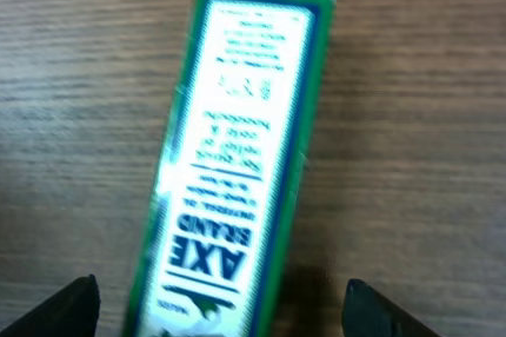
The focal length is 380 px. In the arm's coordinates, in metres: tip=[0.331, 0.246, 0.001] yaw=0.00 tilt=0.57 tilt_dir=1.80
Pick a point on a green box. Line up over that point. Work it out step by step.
Green box: at (204, 293)
Going straight down, the gripper lands at: (219, 297)
Offset right in the picture ≈ -0.001 m
Offset up in the picture ≈ 0.004 m
Picture right, in the arm's axes = (cos(yaw), sin(yaw)) = (cos(0.00), sin(0.00)) = (1.000, 0.000)
Picture up, in the arm's axes = (-sin(yaw), cos(yaw)) = (0.000, 1.000)
Move = offset right · picture right + offset up · picture up = -0.001 · (1.000, 0.000) + 0.004 · (0.000, 1.000) = (-0.001, 0.004) m
Target = tip + move = (0.331, 0.246) + (-0.001, 0.004) = (0.330, 0.250) m
Length of the move = √((-0.001)² + 0.004²) = 0.004 m
Lined up before the move (within 0.02 m)? 0.004 < 0.02, so yes
